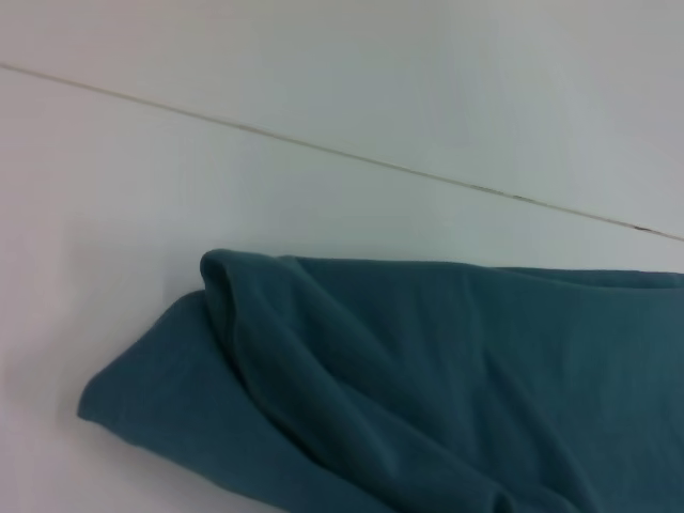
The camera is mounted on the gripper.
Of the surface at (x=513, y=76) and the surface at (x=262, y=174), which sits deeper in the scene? The surface at (x=513, y=76) is the farther one.
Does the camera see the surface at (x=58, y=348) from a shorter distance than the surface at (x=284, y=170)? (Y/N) Y
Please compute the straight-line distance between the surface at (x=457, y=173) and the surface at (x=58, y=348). About 24 centimetres apart.
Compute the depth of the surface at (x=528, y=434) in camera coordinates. About 29 centimetres from the camera.
